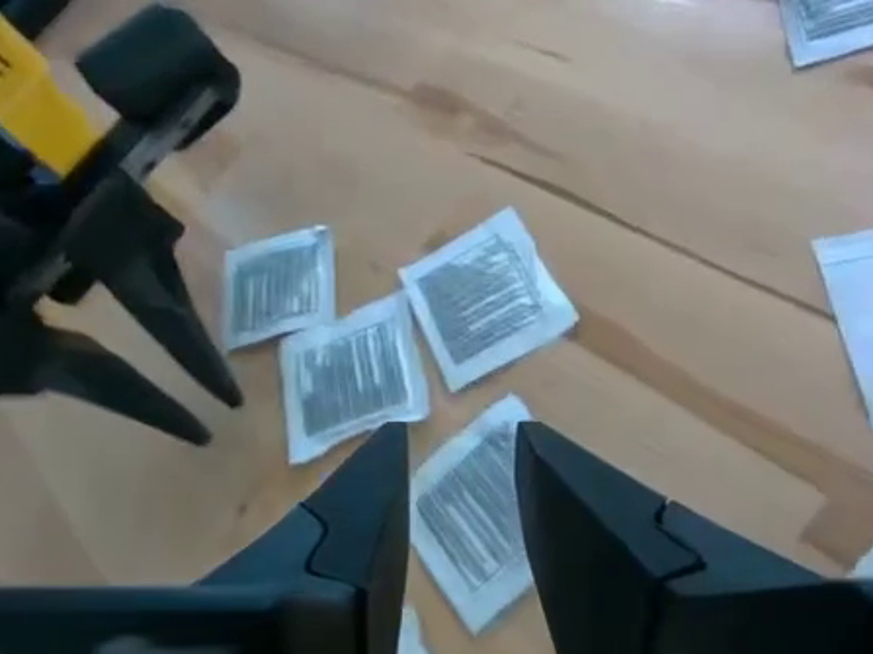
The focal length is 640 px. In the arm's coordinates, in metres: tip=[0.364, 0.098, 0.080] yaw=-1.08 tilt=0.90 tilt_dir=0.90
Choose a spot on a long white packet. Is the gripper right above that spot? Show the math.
Long white packet: at (350, 362)
Spot straight below the gripper: (592, 536)
Offset right in the image ≈ -0.080 m
Offset up in the image ≈ 0.068 m
Image right, in the arm's axes = (cos(yaw), sin(yaw)) = (cos(-1.08), sin(-1.08)) = (0.471, -0.882)
Image up, in the arm's axes = (-sin(yaw), cos(yaw)) = (0.882, 0.471)
Move = offset right × image right + offset up × image up = -0.080 × (0.471, -0.882) + 0.068 × (0.882, 0.471) = (0.022, 0.103) m
New position = tip + move = (0.364, 0.098) + (0.022, 0.103) = (0.386, 0.201) m
Length of the move = √(0.022² + 0.103²) = 0.105 m
Lined up (within 0.02 m)? 0.105 ≥ 0.02, so no
